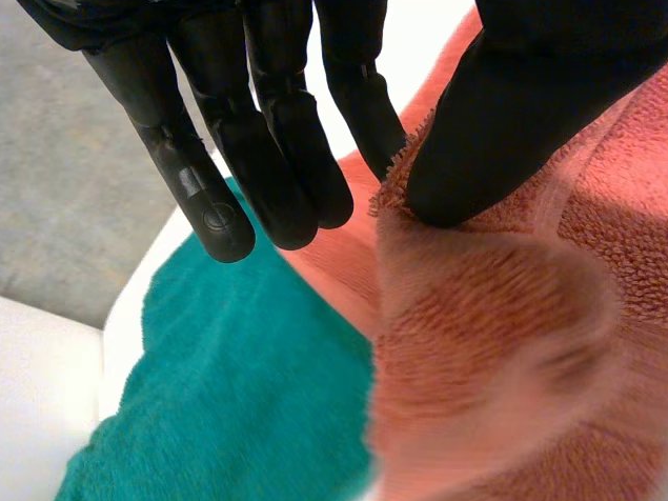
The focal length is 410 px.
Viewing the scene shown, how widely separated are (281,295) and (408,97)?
18.2cm

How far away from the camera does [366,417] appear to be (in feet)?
0.685

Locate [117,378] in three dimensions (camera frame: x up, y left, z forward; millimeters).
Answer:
(-155, 262, 495)

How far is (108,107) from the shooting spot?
573 millimetres

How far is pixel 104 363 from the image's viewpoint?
0.563 metres

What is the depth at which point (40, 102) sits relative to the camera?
53.5cm

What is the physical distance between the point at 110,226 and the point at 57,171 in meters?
0.103

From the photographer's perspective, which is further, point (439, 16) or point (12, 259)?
point (12, 259)

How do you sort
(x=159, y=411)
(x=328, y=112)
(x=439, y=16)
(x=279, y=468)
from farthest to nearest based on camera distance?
(x=328, y=112) > (x=439, y=16) > (x=159, y=411) > (x=279, y=468)

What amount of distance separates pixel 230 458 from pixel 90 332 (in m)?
0.498

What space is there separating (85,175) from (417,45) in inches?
19.32

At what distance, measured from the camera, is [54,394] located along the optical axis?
0.460m

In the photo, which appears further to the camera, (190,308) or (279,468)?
(190,308)

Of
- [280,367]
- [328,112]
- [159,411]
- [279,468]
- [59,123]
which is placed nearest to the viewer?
[279,468]

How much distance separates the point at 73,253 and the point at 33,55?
0.267 metres

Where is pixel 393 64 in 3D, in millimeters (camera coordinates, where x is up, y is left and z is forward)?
(164, -53, 363)

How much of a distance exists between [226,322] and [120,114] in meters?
0.437

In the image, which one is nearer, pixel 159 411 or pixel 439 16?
pixel 159 411

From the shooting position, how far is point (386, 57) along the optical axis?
38.0 cm

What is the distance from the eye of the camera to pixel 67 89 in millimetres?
545

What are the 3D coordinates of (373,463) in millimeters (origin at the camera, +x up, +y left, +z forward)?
(-102, -19, 196)

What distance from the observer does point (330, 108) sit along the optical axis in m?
0.410

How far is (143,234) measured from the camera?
652mm
